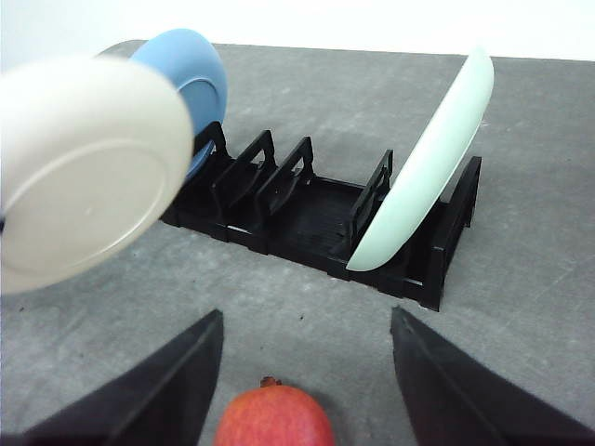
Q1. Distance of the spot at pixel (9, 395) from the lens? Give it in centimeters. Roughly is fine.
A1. around 36 cm

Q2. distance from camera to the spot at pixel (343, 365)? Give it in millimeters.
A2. around 337 mm

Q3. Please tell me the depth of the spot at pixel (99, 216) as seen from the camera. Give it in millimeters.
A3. around 310 mm

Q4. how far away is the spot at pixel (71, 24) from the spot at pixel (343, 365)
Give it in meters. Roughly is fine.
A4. around 1.10 m

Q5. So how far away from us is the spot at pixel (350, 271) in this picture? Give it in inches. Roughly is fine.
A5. around 15 in

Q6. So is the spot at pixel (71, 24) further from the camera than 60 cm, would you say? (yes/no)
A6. yes

